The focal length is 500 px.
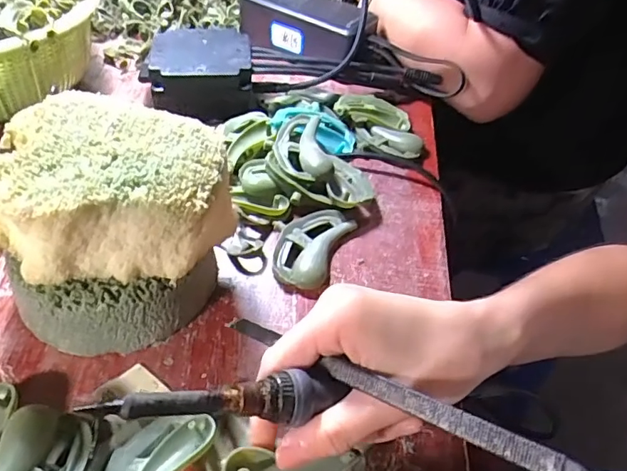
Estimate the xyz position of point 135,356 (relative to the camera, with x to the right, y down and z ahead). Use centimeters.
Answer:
(-9.7, 6.6, 27.2)

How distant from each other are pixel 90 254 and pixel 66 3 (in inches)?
9.77

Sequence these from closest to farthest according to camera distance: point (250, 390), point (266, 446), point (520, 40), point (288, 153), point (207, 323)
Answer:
point (250, 390)
point (266, 446)
point (207, 323)
point (288, 153)
point (520, 40)

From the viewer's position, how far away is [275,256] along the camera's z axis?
320mm

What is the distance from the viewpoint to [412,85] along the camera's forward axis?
45.5 cm

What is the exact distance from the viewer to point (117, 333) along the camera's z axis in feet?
0.852

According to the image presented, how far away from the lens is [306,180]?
0.349m

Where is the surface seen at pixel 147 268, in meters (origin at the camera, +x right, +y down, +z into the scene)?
(-0.080, 0.016, 0.243)

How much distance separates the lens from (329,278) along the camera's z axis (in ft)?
1.050

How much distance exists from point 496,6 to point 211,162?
0.291 m

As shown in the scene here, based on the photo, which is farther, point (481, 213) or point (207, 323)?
point (481, 213)

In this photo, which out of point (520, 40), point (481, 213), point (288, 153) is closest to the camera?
point (288, 153)

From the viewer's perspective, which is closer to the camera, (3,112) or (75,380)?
(75,380)

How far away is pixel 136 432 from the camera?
23.5cm

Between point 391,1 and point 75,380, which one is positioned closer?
point 75,380

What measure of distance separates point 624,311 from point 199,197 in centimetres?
26.6

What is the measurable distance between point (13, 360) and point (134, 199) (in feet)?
0.392

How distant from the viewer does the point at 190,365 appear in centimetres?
27.2

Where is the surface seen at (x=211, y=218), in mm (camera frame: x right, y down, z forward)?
(-51, -9, 254)

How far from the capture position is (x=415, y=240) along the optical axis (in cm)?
34.7

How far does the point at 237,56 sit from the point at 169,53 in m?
0.054

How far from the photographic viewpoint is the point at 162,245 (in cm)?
24.1

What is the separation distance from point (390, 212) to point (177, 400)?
8.82 inches
